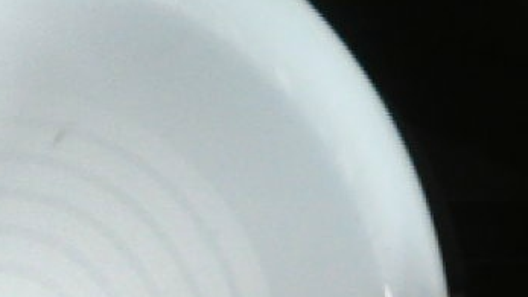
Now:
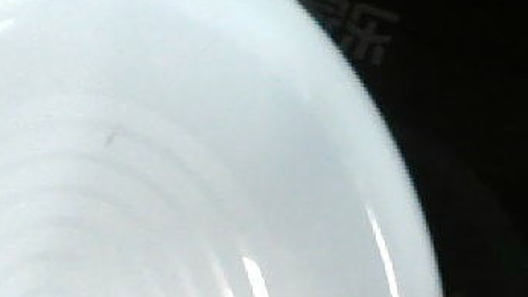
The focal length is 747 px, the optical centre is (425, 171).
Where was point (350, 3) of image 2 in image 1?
out of view
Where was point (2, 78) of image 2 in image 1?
out of view
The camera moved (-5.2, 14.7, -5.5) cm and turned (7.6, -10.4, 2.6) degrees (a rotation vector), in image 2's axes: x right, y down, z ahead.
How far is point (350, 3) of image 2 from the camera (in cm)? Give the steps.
Match in image 1: out of view, so can't triangulate
Depth ≈ 20.2 cm
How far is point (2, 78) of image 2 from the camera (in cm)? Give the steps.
Match in image 1: out of view, so can't triangulate
Depth ≈ 14.6 cm
